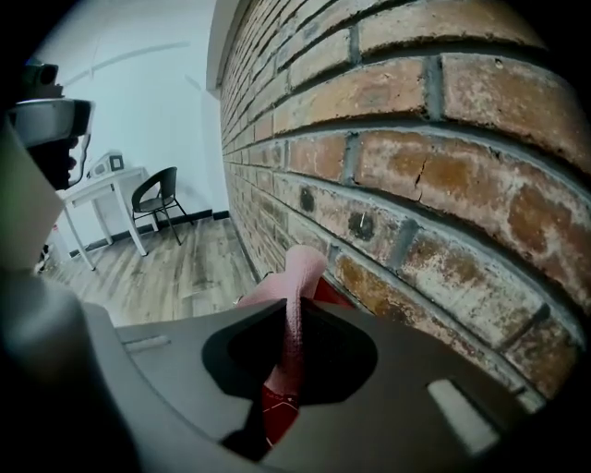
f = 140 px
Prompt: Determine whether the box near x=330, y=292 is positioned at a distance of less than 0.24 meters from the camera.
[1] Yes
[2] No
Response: 1

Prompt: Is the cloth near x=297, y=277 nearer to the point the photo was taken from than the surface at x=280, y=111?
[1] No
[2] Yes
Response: 2

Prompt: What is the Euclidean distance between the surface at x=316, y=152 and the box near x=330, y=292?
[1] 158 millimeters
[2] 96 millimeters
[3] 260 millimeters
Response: 1

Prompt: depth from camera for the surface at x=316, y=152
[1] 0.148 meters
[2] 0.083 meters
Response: 1

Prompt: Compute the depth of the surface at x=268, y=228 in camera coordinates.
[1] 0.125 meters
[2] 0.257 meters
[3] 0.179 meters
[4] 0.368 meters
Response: 4

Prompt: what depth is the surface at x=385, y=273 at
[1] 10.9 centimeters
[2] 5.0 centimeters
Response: 1

